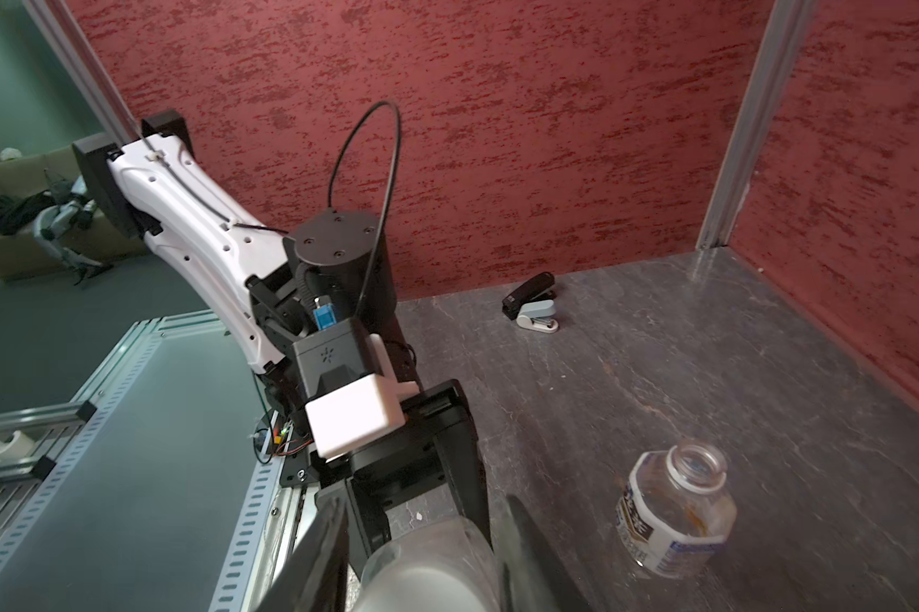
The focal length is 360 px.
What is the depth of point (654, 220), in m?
0.72
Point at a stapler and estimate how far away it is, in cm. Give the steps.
Position in the image: (528, 306)
Edge pixels: (502, 306), (553, 302)
Apparent span = √((553 − 502)² + (306 − 302)²) = 51 px
True span ≈ 8.7 cm
Distance = focal length × true span / apparent span = 360 × 8.7 / 51 = 61.4 cm
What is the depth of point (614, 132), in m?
0.61
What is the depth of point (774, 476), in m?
0.40
